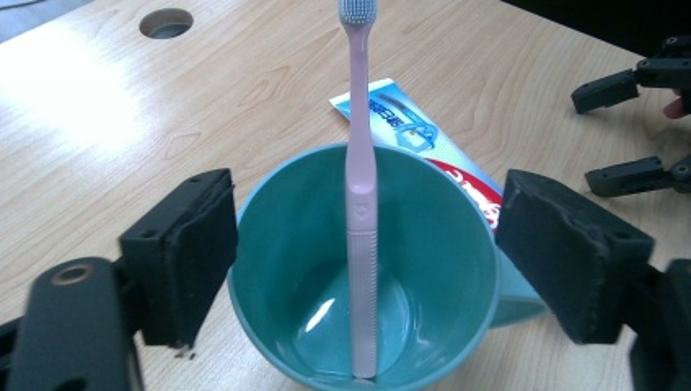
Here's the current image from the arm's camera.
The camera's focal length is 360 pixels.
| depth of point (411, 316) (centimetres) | 19.4 |
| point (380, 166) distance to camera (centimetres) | 14.3 |
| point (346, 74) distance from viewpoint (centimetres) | 30.6 |
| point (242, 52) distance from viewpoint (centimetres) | 31.6 |
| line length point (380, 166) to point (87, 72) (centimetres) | 29.2 |
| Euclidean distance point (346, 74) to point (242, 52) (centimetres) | 9.6 |
